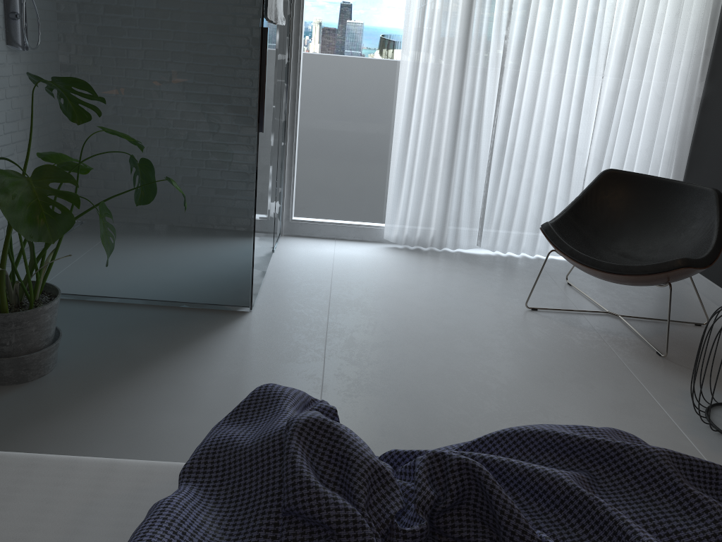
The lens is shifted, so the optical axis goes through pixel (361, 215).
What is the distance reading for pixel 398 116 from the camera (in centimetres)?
379

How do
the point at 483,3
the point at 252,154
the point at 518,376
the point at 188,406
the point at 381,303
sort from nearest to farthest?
the point at 188,406 → the point at 518,376 → the point at 252,154 → the point at 381,303 → the point at 483,3

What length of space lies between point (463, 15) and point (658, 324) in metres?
2.01

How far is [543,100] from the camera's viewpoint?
148 inches

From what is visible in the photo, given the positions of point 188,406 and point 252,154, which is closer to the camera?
point 188,406

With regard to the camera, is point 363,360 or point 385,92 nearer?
point 363,360

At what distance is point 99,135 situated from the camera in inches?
105

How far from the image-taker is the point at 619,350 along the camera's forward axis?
281cm

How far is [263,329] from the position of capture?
2.73 meters

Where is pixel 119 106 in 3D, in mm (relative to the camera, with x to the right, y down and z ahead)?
(-1023, -462, 2638)

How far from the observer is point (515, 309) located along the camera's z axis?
10.4ft

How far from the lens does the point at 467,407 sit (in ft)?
7.41

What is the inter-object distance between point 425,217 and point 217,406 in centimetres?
213

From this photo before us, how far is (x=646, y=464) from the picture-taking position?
38.3 inches

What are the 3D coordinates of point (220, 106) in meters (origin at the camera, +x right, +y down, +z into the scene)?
(-0.60, -0.46, 2.64)

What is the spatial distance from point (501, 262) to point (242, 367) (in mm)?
2003

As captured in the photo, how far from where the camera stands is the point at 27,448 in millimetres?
1849

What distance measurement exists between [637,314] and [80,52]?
2935mm

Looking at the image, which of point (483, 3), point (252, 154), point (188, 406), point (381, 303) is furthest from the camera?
point (483, 3)

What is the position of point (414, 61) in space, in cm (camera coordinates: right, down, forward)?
(31, -91, 368)

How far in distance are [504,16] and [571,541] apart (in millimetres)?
3262

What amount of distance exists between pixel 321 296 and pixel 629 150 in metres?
2.17

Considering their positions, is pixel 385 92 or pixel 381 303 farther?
pixel 385 92
